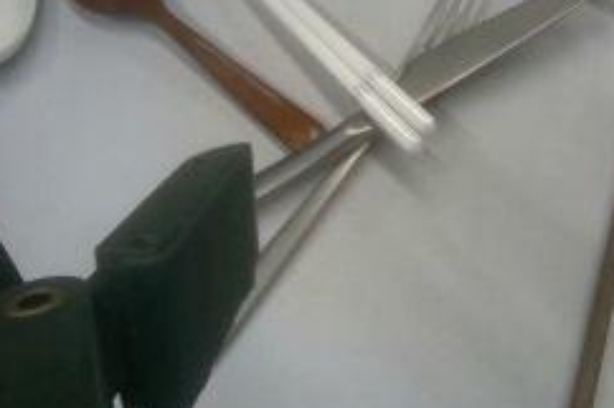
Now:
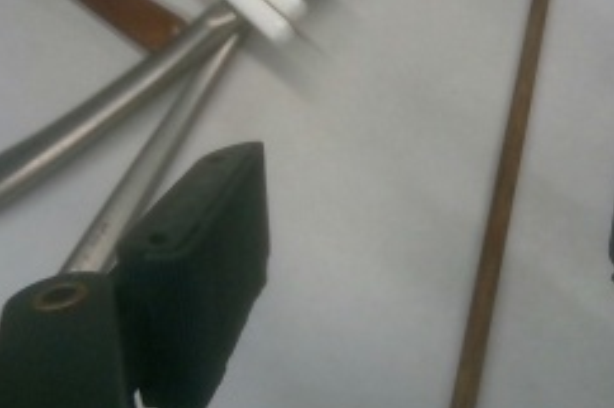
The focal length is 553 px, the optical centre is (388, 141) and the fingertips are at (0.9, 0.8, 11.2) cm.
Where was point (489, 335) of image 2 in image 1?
out of view
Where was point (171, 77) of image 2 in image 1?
[307, 174]
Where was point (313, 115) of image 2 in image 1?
[430, 220]
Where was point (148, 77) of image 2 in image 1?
[288, 172]
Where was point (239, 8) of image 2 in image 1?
[376, 120]
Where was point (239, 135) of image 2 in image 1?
[362, 231]
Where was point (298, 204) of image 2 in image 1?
[410, 299]
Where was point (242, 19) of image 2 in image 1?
[377, 129]
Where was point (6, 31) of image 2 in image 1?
[169, 119]
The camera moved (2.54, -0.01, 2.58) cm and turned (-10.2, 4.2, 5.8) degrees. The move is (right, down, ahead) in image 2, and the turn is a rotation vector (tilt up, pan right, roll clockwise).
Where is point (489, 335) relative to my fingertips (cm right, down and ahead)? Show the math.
Same point in image 1: out of view, so can't triangulate
Depth ≈ 15.5 cm
Right of the camera = (x - centre x) · depth / focal length = (489 - 388) · 15.5 / 553 = 2.8 cm
Down from the camera = (y - centre y) · depth / focal length = (335 - 141) · 15.5 / 553 = 5.4 cm
From the fingertips = (right, down, depth) - fingertips = (2.8, 5.4, 15.5) - (0.9, 0.8, 11.2) = (1.9, 4.6, 4.3) cm
If I closed now, would that point be between the fingertips? no
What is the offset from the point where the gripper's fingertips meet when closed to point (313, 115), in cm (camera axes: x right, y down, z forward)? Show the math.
Same point in image 1: (430, 220)
Lens distortion: small
With the camera's turn undone = (430, 220) rotated by (10.2, -4.2, -5.8) degrees = (392, 119)
Shift in x = 392 - 313 = 79 px
Pixels from centre = 392 - 388 = 4 px
Depth = (focal length · move right - pixels from centre · move ahead) / shift = (553 · 2.54 - 4 · 2.58) / 79 = (1404.62 - 10.32) / 79 = 1394.3 / 79 = 17.6 cm
Right of the camera = (x - centre x) · depth / focal length = (313 - 388) · 17.6 / 553 = -2.4 cm
Down from the camera = (y - centre y) · depth / focal length = (115 - 141) · 17.6 / 553 = -0.8 cm
From the fingertips = (right, down, depth) - fingertips = (-2.4, -0.8, 17.6) - (0.9, 0.8, 11.2) = (-3.3, -1.6, 6.4) cm
If I closed now, would that point be between the fingertips? no
